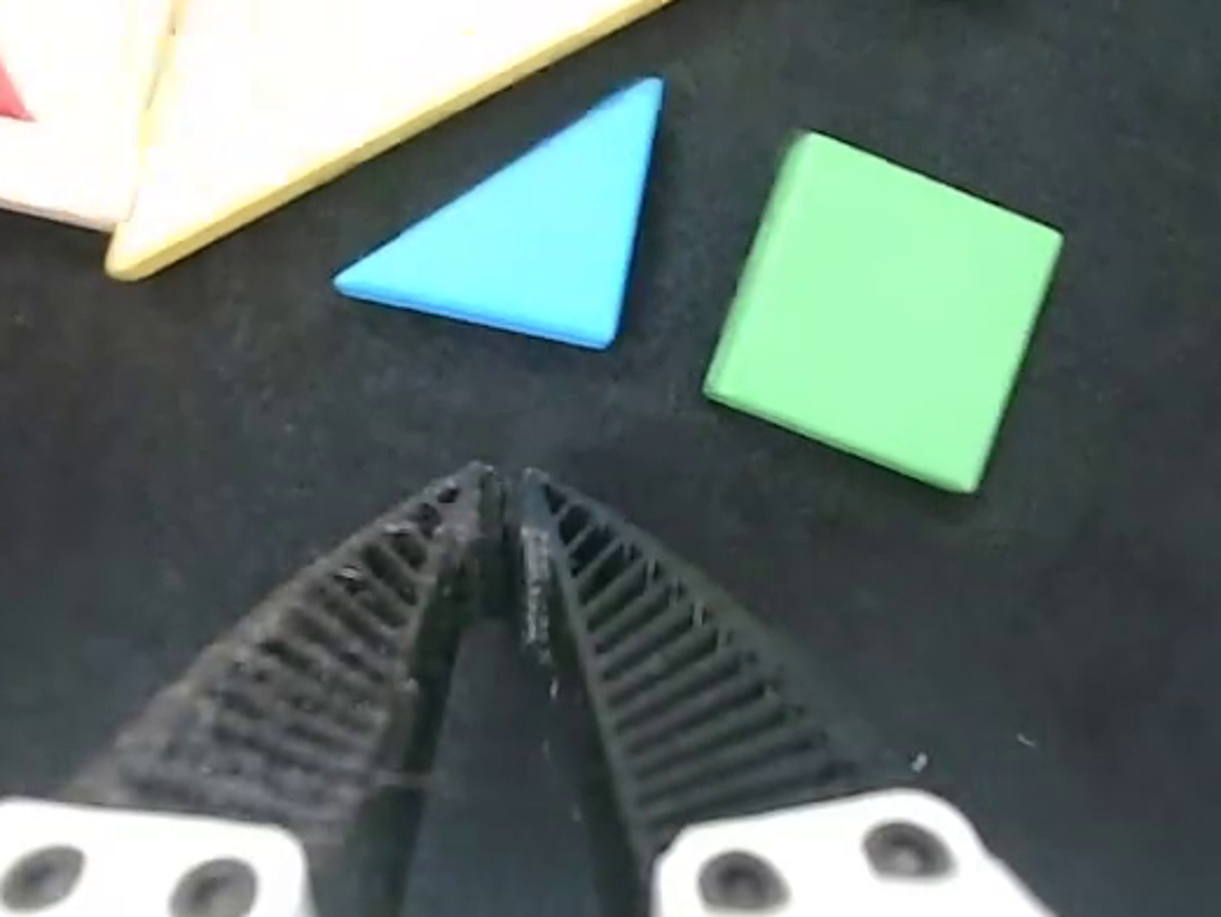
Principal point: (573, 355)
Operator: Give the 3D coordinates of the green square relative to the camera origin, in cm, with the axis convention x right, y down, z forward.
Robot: [3.9, -0.8, 13.0]
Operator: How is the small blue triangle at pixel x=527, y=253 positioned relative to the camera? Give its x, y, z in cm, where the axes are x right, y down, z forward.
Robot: [-0.6, -1.3, 13.0]
